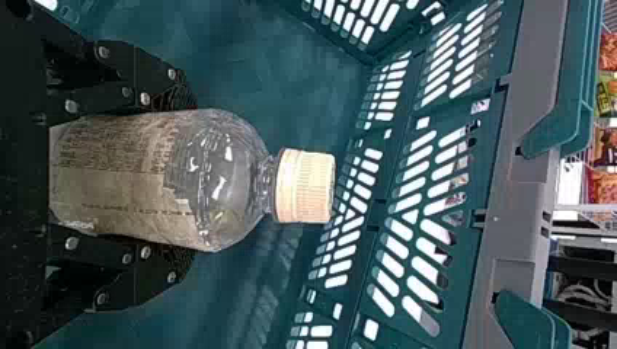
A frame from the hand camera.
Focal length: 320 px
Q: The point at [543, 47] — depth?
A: Around 191 mm.
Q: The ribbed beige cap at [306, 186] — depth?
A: Around 136 mm.
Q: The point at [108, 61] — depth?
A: Around 127 mm.
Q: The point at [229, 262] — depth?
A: Around 316 mm.
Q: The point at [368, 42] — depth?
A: Around 383 mm.
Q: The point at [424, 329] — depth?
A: Around 188 mm.
